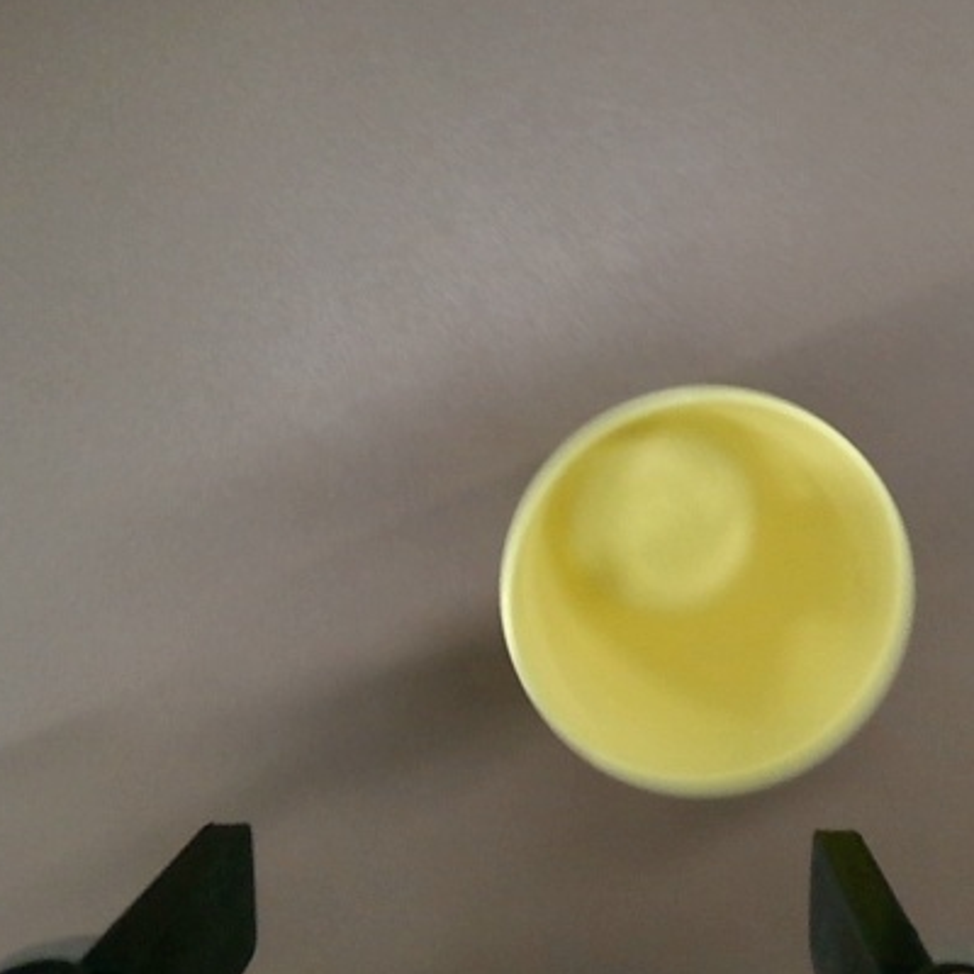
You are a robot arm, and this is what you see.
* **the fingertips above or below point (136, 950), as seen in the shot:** above
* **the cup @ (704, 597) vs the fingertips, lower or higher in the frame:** higher
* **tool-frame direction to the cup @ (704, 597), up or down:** up
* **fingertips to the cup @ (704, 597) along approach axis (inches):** 3.9
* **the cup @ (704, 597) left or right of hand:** right
